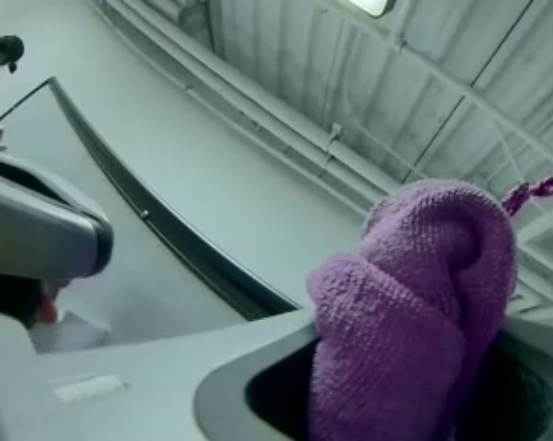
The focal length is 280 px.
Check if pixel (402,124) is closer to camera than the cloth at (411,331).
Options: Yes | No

No

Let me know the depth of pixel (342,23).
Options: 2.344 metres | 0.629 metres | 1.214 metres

1.214 metres

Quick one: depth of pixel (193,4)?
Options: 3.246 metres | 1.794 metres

1.794 metres

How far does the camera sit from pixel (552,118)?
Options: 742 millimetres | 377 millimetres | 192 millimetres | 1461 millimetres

742 millimetres

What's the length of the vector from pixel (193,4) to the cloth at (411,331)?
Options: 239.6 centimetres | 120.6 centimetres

239.6 centimetres

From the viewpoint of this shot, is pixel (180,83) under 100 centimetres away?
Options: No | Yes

No

